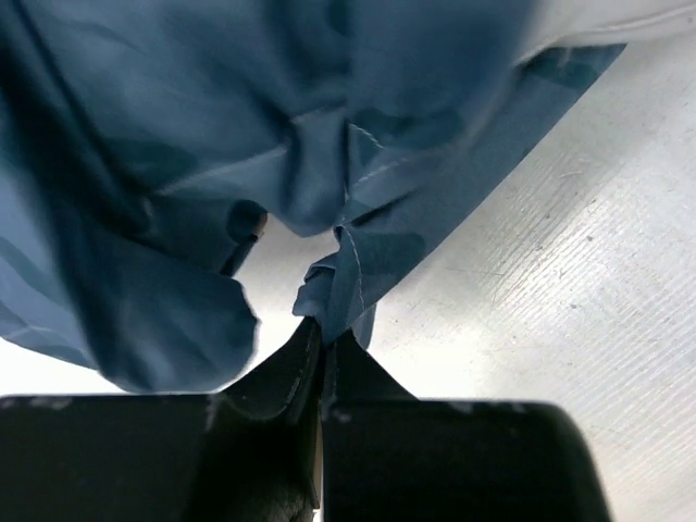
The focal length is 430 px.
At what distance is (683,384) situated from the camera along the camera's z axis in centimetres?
23.3

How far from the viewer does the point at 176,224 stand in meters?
0.203

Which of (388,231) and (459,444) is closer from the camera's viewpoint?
(459,444)

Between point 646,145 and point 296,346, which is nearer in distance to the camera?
point 296,346

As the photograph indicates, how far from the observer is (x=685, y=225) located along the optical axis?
211 mm

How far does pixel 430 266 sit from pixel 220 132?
0.136 m

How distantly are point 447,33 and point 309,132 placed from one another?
7.2cm

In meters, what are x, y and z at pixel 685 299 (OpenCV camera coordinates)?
(0.177, 0.018, 0.220)

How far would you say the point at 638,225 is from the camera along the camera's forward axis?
21.6cm

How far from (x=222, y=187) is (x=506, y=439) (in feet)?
0.632

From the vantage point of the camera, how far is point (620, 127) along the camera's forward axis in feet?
0.678

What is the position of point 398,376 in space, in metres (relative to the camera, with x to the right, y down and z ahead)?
(0.034, 0.072, 0.277)

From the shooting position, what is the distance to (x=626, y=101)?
7.99 inches

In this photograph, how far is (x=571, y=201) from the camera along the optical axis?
22.1 cm

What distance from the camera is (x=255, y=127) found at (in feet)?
0.625

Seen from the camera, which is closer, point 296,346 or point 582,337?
point 296,346

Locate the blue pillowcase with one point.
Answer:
(327, 131)

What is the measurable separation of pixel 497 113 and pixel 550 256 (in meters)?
0.087
